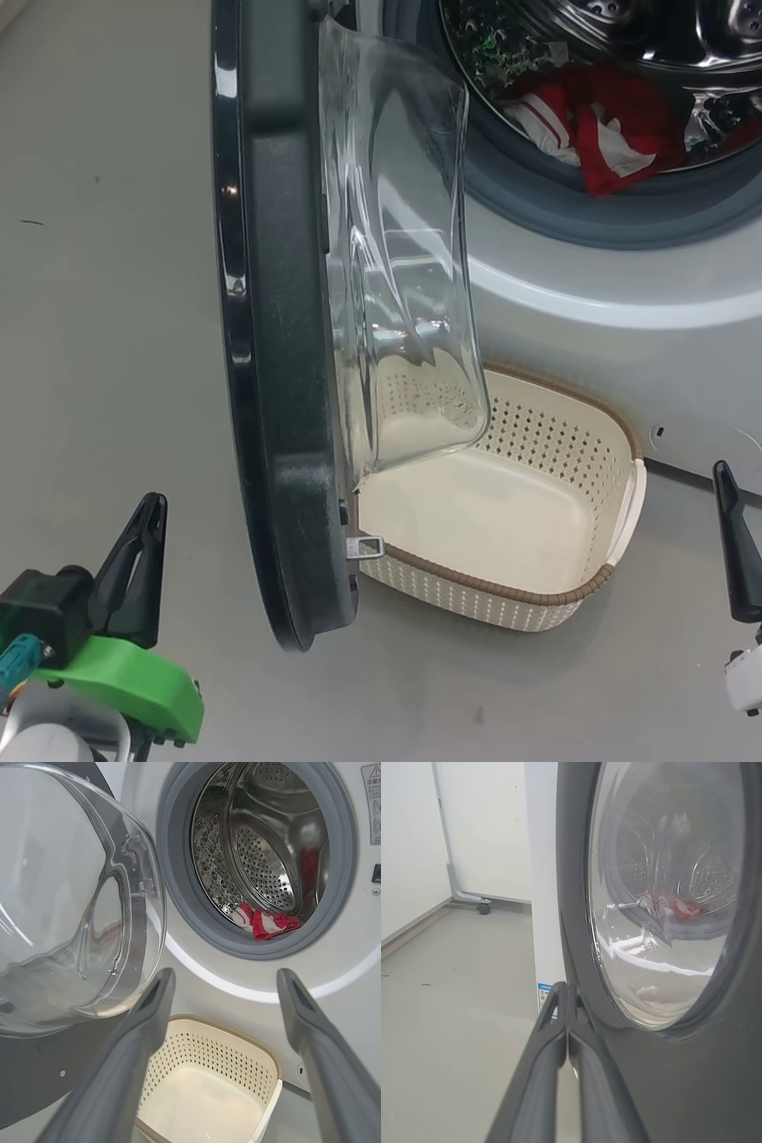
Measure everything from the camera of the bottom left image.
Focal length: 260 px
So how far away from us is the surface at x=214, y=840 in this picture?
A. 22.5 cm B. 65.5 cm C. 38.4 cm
B. 65.5 cm
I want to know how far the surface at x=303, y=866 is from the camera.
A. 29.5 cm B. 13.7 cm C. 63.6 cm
C. 63.6 cm
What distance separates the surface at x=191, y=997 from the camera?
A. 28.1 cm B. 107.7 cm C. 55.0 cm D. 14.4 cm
C. 55.0 cm
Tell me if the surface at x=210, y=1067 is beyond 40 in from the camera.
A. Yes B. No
B. No
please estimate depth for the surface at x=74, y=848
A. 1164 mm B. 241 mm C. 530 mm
B. 241 mm
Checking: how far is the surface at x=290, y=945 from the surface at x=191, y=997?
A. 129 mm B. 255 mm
B. 255 mm
